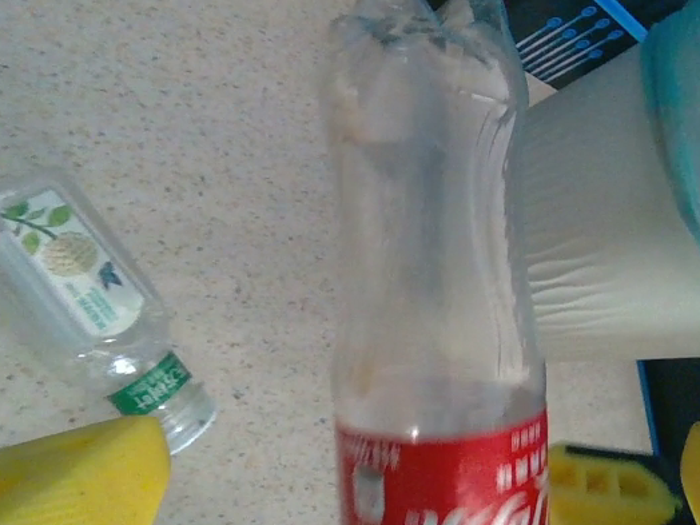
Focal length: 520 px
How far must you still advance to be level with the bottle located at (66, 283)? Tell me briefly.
5.7 inches from the fingertips.
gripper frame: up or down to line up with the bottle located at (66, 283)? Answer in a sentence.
You'd move down.
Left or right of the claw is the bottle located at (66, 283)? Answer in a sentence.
It's left for the bottle located at (66, 283).
